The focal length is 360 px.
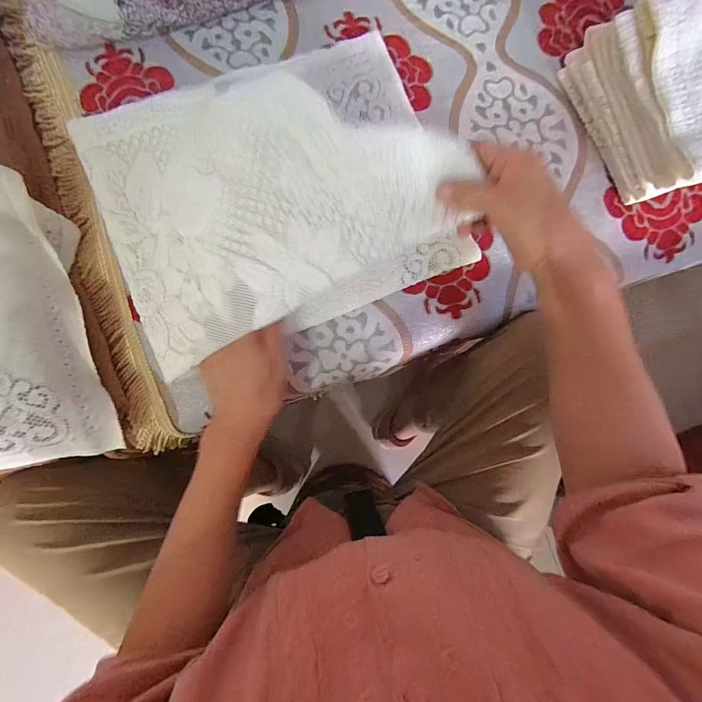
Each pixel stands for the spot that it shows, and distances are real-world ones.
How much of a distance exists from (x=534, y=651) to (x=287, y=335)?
325mm

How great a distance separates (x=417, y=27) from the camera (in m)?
0.450

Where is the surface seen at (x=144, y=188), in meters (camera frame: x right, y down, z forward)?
(-0.229, -0.180, 0.399)

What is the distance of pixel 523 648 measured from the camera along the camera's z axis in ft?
0.617

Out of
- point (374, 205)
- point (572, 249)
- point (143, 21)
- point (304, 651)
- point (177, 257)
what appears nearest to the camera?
point (304, 651)

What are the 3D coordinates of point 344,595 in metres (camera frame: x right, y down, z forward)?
(-0.005, 0.167, 0.246)

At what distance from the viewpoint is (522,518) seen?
411mm

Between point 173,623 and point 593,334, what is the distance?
1.334 ft

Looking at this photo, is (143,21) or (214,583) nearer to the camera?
(214,583)

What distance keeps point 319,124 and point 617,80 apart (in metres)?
0.351

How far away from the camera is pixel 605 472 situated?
292 millimetres

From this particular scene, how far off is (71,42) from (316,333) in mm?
435

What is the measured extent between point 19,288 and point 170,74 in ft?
0.978

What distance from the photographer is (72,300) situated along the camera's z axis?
0.378 meters

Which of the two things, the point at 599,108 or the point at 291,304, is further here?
the point at 599,108

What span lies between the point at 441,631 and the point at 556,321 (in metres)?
0.246

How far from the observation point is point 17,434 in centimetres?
34.0

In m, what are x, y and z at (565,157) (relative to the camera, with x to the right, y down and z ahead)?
(0.263, -0.238, 0.442)

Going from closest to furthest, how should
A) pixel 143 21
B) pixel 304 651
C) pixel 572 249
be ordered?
pixel 304 651 → pixel 572 249 → pixel 143 21

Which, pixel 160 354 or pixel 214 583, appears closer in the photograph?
pixel 214 583

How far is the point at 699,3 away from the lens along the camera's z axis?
1.222 ft

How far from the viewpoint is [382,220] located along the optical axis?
1.070 feet

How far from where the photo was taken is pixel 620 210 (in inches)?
17.43
